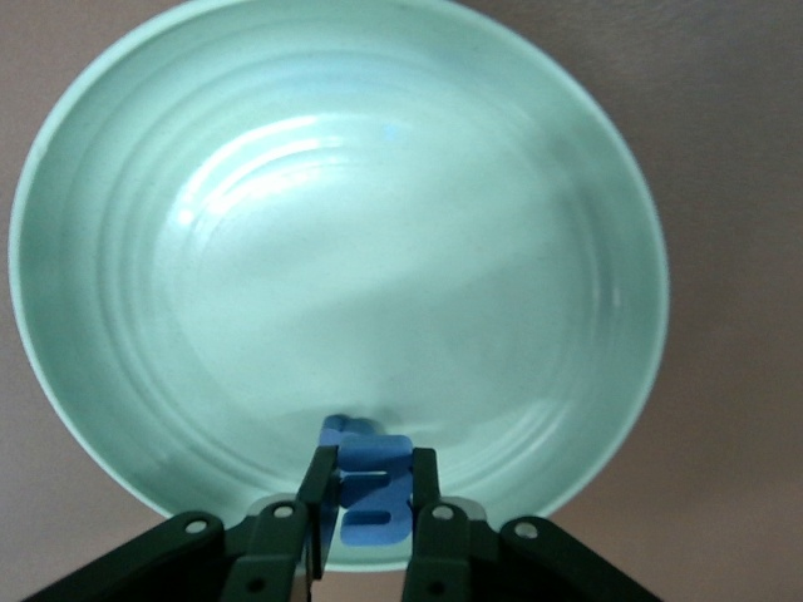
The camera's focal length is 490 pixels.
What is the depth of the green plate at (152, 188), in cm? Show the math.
Physical size: about 18.9 cm
Edges: (9, 263), (666, 263)
Size in pixels = 666 - 9 = 657 px
Depth = focal length * physical size / size in pixels = 490 * 18.9 / 657 = 14.1 cm
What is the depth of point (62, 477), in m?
0.210
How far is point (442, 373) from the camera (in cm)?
18.2
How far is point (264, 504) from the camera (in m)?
0.126
